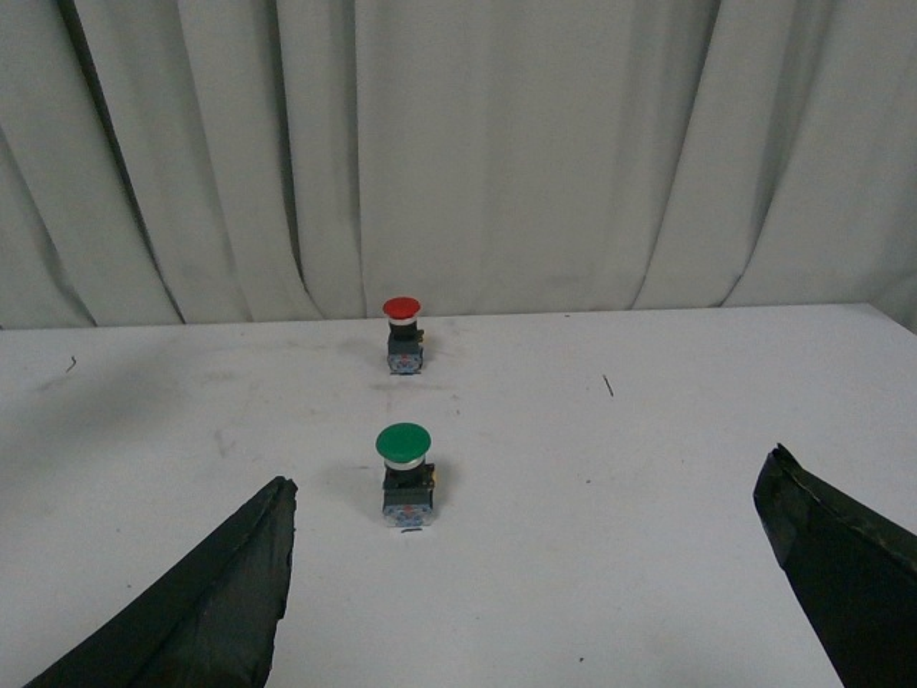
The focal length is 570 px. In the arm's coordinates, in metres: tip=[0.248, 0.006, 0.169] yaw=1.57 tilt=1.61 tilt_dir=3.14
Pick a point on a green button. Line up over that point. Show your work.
Green button: at (403, 443)
Where the gripper would land: below the image
Error right in the image ≈ -0.052 m
Error up in the image ≈ 0.246 m
Image right, in the arm's axes = (cos(yaw), sin(yaw)) = (cos(1.57), sin(1.57)) = (0.001, 1.000)
Image up, in the arm's axes = (-sin(yaw), cos(yaw)) = (-1.000, 0.001)
Move = error right × image right + error up × image up = -0.052 × (0.001, 1.000) + 0.246 × (-1.000, 0.001) = (-0.246, -0.052) m
Goal = tip + move = (0.248, 0.006) + (-0.246, -0.052) = (0.002, -0.046) m
Length of the move = √((-0.246)² + (-0.052)²) = 0.251 m
Lined up to begin with (within 0.02 m)? 0.251 ≥ 0.02, so no
